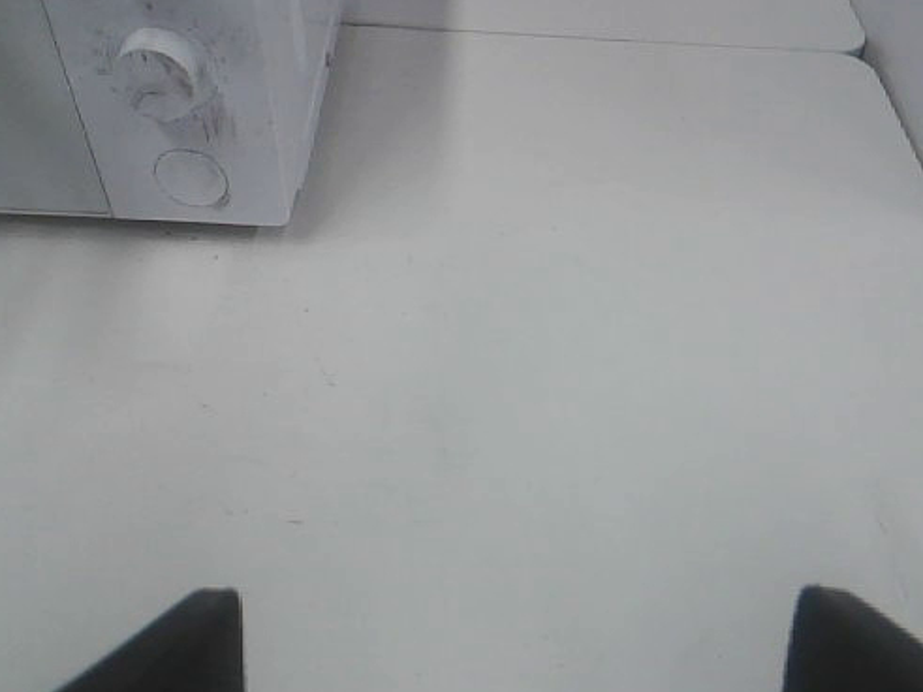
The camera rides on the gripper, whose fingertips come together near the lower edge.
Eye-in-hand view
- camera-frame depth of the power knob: 41.6cm
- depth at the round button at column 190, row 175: 48.1cm
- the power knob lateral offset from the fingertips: Left 14.9cm
